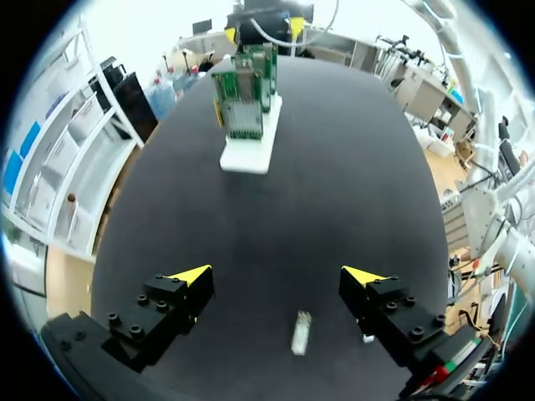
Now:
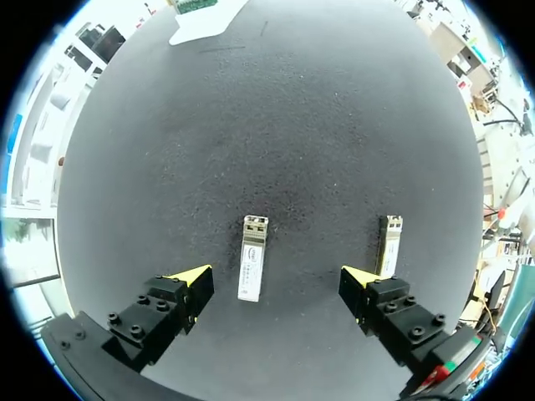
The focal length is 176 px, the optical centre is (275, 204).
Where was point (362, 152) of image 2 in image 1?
hidden
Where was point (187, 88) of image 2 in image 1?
[252, 230]
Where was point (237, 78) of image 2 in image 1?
[287, 230]
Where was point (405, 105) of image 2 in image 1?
[387, 234]
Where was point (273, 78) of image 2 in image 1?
[310, 232]
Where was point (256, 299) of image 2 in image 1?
[304, 353]
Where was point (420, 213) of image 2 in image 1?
hidden
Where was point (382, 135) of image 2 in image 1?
[369, 263]
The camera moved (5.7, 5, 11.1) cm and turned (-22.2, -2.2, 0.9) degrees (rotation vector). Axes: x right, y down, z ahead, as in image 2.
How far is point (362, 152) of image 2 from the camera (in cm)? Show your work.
Same point in image 1: hidden, so can't triangulate
Estimated depth ≈ 11.1 cm
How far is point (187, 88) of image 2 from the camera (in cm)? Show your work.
Same point in image 1: (252, 230)
Lens distortion: too large to triangulate
Estimated depth ≈ 11.8 cm
